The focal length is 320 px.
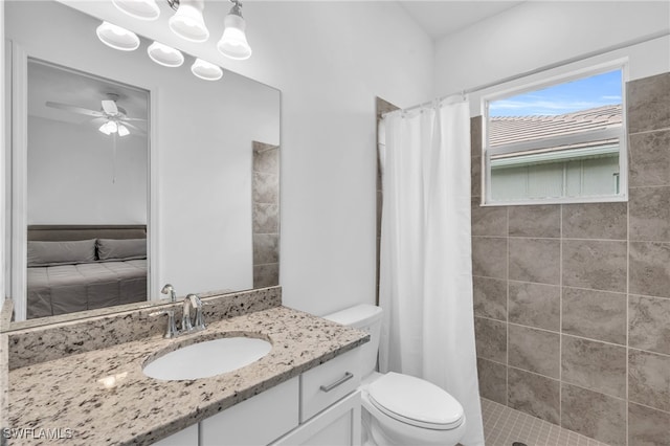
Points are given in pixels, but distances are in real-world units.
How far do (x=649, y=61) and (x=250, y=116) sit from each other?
2169 mm

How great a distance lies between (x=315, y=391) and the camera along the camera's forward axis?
96 cm

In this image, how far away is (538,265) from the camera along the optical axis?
2.06 m

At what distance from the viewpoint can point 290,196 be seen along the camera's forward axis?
1.61m

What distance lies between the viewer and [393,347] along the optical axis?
6.82 feet

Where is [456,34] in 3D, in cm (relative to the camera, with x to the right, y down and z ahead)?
(97, -151, 253)

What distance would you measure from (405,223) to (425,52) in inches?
59.8

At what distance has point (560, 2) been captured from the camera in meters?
2.06

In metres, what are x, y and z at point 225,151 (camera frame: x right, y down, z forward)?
(-0.47, -0.31, 1.36)

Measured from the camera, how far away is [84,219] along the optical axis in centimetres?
102

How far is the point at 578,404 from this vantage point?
194 cm

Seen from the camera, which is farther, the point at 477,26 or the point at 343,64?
the point at 477,26

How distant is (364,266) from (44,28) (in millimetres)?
1766

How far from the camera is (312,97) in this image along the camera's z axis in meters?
1.72

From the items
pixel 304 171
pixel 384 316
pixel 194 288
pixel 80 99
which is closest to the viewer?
pixel 80 99

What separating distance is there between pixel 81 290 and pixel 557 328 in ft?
8.08

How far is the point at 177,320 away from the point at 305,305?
2.20ft

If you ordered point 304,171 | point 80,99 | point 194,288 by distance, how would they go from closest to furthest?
point 80,99
point 194,288
point 304,171

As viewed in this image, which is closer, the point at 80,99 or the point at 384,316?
the point at 80,99

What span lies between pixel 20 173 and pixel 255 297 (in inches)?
35.0

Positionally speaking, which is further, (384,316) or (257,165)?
(384,316)

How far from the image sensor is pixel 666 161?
167 centimetres

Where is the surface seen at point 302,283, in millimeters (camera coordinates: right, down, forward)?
(-174, 317, 1674)
